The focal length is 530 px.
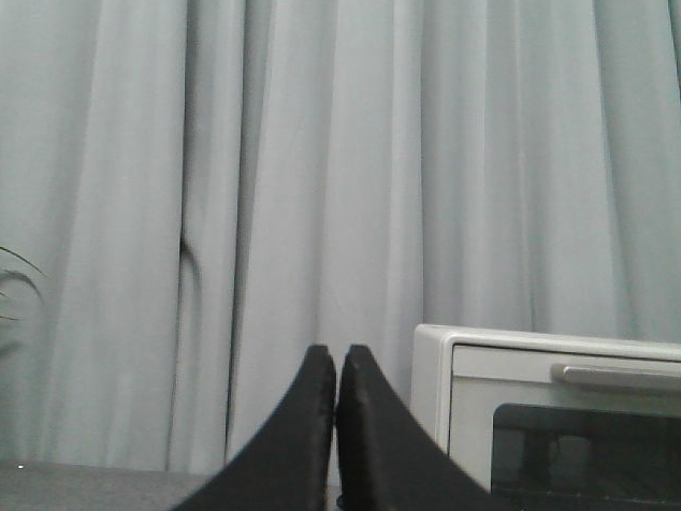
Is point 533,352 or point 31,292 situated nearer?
point 533,352

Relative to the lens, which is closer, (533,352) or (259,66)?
(533,352)

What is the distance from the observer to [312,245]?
71.8cm

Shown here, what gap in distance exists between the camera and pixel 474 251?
0.725 metres

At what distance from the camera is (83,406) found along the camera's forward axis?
0.696m

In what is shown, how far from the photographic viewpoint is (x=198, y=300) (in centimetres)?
71.7

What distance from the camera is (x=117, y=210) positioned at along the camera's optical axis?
2.323ft

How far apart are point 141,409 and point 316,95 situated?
48.4cm

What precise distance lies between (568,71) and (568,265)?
0.277 meters

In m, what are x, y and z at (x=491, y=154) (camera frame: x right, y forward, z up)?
(0.212, 0.739, 0.142)

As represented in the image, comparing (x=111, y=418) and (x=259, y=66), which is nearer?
(x=111, y=418)

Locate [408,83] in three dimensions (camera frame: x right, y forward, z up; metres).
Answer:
(0.095, 0.732, 0.241)

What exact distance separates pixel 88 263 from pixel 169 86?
0.857 feet

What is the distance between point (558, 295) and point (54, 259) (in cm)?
67.8

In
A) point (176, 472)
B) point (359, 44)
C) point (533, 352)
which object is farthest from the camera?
point (359, 44)

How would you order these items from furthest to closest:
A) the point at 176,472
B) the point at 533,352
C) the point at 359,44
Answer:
the point at 359,44 → the point at 176,472 → the point at 533,352

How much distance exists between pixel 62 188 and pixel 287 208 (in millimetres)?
311

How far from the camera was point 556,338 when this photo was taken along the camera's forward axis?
43.3 cm

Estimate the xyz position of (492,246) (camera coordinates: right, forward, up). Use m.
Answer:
(0.208, 0.726, 0.013)

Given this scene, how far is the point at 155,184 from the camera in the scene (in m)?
0.707

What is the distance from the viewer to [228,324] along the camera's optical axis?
2.319 ft

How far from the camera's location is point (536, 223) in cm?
74.5

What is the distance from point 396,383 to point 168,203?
38.2 centimetres
